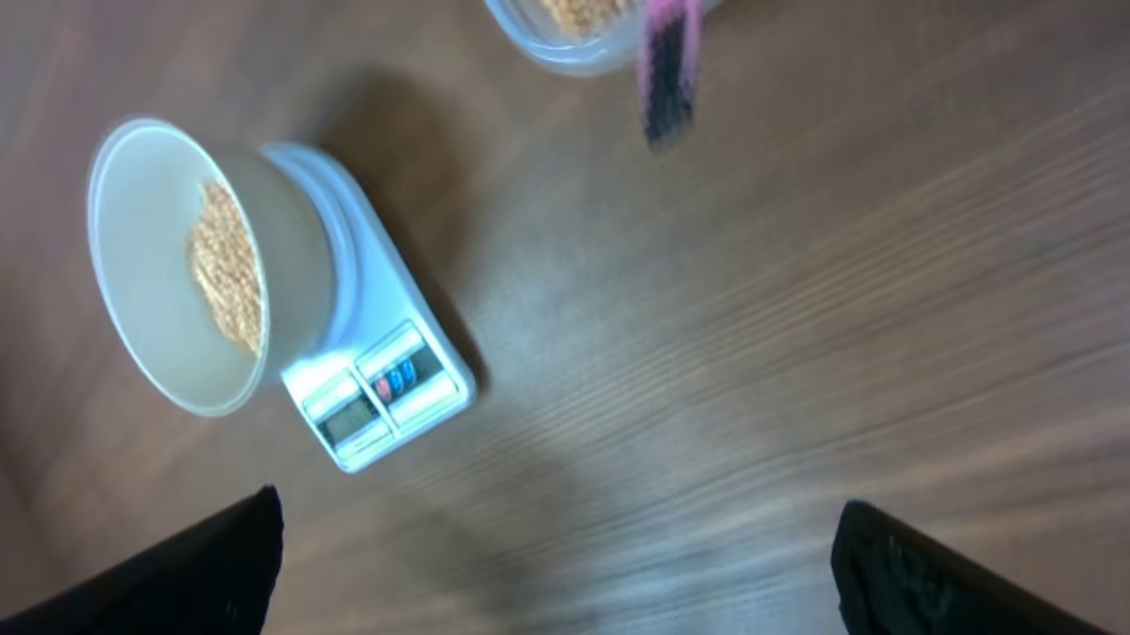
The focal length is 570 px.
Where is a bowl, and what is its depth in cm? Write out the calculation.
Pixel: (154, 166)
Edges: (107, 136), (287, 364)
Span in the image = √((287 - 107)² + (364 - 136)²) = 290 px
Physical span ≈ 16.4 cm
Distance from the camera = focal length · physical span / span in the image = 570 · 16.4 / 290 = 32.2 cm
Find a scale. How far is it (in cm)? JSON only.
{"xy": [382, 381], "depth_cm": 38.3}
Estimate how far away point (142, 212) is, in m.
0.365
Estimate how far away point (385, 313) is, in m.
0.362
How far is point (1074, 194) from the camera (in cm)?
21.1
